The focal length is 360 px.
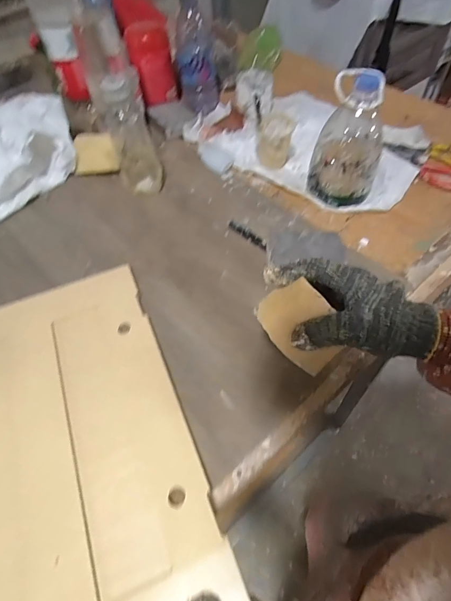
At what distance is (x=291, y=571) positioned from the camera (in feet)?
3.112

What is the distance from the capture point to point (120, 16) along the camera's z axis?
2.922 feet

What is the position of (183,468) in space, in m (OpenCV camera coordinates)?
(-0.038, 0.153, 0.330)

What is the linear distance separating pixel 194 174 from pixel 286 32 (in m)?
0.972

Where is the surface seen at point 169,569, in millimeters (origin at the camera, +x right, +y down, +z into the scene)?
(-44, 211, 285)

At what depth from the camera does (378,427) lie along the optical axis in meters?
1.127

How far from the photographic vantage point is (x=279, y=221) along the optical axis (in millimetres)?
540

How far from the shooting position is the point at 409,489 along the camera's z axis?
3.410 ft

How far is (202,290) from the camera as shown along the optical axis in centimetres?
46.6

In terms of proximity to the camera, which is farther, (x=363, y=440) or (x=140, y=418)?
(x=363, y=440)

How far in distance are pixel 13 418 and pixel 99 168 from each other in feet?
1.387

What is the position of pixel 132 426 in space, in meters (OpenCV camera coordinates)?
(-0.091, 0.124, 0.356)

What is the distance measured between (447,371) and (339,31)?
1.243 meters

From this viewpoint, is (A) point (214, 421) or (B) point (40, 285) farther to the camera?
(B) point (40, 285)

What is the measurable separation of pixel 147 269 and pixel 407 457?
1.035m

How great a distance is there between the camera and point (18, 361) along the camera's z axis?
0.402 m

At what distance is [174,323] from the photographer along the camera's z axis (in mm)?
435

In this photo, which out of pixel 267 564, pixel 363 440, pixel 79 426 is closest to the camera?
pixel 79 426

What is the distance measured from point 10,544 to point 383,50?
1.615 m

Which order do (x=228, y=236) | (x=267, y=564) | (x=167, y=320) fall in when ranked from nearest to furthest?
(x=167, y=320) → (x=228, y=236) → (x=267, y=564)

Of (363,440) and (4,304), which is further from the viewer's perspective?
(363,440)
